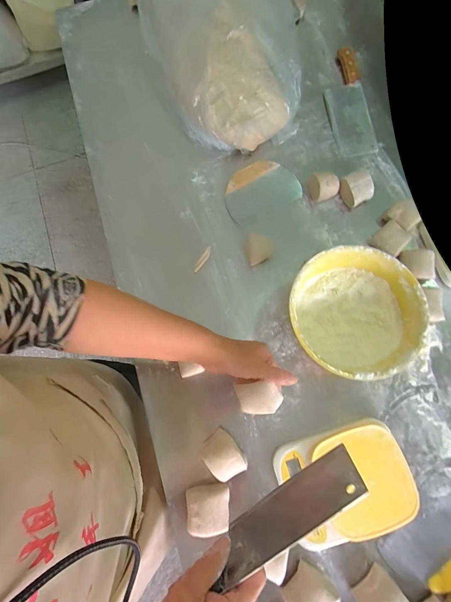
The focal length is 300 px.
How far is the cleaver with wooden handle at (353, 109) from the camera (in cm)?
65.8
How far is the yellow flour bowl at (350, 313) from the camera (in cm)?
49.8
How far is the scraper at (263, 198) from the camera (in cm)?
61.2
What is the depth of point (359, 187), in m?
0.569
